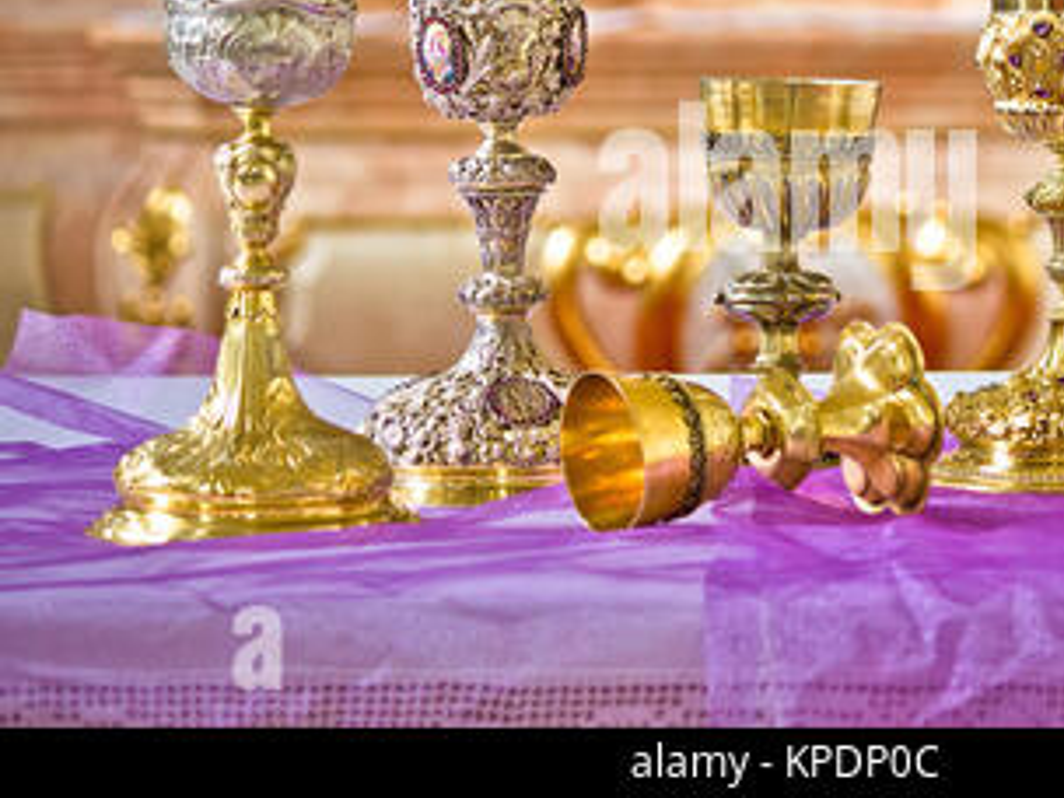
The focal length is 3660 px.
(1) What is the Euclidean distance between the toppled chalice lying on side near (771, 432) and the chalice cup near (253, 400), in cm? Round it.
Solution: 22 cm
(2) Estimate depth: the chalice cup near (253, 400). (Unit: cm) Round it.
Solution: 154 cm
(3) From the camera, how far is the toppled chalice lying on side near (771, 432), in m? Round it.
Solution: 1.58 m
